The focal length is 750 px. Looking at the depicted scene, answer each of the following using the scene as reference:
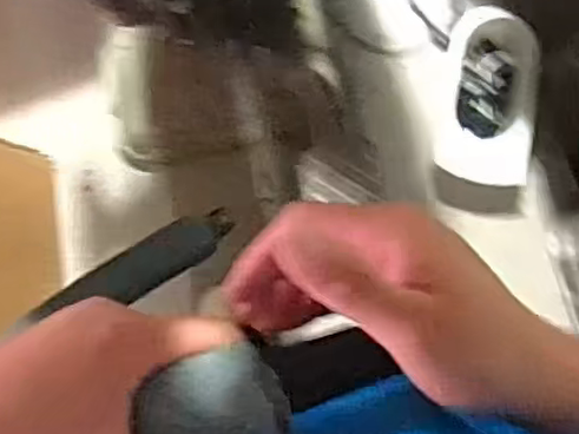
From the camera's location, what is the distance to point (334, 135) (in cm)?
124.6

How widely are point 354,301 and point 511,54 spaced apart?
120.3 centimetres

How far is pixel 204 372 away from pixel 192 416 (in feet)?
0.053

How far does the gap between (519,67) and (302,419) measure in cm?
116.7

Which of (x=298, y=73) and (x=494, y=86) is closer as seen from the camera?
(x=298, y=73)

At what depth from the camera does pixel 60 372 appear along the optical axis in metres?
0.292

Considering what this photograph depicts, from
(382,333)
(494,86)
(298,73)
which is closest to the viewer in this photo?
(382,333)

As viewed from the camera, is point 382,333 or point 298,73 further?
point 298,73

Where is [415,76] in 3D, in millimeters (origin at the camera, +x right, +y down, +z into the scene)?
(237, -265, 1376)

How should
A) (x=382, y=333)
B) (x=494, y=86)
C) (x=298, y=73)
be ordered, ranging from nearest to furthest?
1. (x=382, y=333)
2. (x=298, y=73)
3. (x=494, y=86)

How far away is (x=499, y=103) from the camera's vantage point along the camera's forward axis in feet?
4.539

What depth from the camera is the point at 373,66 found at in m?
1.373

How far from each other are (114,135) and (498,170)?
2.287 feet

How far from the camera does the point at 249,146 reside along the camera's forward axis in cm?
130.5

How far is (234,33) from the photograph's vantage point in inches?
48.85

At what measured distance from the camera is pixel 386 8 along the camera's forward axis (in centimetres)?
141.7

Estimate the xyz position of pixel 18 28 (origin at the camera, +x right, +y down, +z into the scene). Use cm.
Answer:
(-55.7, -38.7, 151.9)

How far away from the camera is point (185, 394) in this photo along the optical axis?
0.971 ft

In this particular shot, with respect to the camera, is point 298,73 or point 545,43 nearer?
point 298,73

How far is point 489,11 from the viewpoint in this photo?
1.307 meters

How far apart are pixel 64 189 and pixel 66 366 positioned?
3.861 feet

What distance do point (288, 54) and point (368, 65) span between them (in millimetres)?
211

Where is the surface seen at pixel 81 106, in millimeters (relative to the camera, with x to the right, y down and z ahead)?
(-379, -204, 1369)
